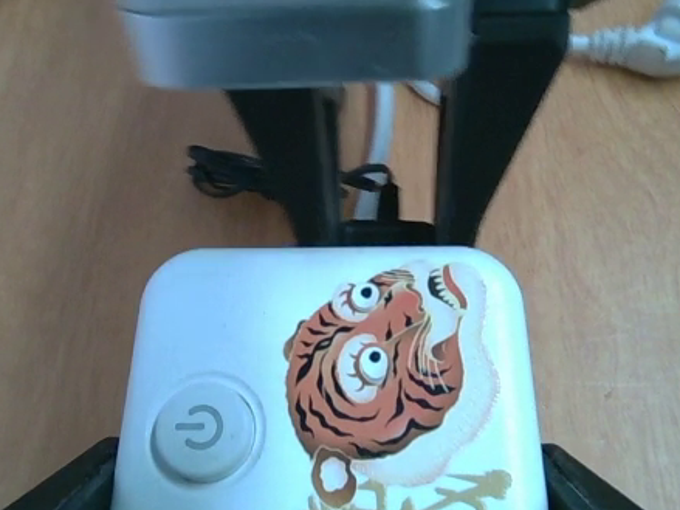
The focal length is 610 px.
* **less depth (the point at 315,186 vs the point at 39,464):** the point at 315,186
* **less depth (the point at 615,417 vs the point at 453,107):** the point at 453,107
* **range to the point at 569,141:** 0.265m
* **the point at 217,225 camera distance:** 0.259m
